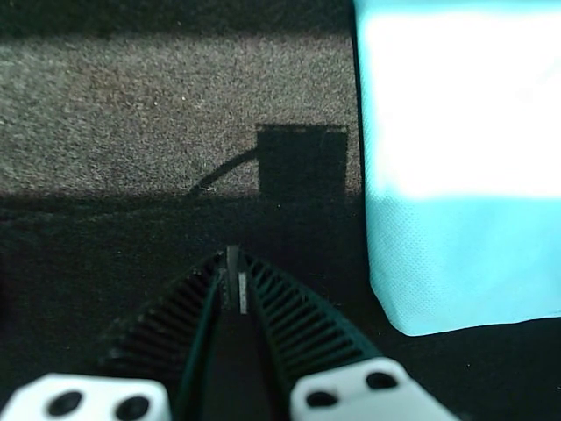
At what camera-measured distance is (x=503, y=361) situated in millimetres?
243

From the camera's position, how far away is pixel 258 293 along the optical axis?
0.363ft

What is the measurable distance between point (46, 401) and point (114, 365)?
14 millimetres

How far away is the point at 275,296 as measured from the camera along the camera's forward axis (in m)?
0.109

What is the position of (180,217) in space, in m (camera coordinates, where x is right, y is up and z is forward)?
(-0.041, -0.006, 0.181)

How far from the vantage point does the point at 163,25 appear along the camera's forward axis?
0.472ft

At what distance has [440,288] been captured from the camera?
0.183 metres

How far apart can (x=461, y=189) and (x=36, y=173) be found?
175mm

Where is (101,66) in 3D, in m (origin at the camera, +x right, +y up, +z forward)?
(-0.063, 0.052, 0.149)

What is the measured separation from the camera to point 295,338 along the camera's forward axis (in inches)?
3.64

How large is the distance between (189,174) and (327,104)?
6.5 cm

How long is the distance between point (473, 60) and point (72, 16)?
0.469 ft

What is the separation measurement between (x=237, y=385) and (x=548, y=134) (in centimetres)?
19.4

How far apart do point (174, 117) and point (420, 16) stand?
9.7cm

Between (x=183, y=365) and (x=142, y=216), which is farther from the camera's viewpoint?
(x=142, y=216)

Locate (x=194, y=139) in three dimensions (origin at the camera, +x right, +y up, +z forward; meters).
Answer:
(-0.032, 0.027, 0.164)

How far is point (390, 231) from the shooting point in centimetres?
17.4

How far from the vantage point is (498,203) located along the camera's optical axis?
166 millimetres

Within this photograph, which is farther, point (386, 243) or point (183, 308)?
point (386, 243)

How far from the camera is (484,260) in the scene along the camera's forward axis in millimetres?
179

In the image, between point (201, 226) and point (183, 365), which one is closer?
point (183, 365)
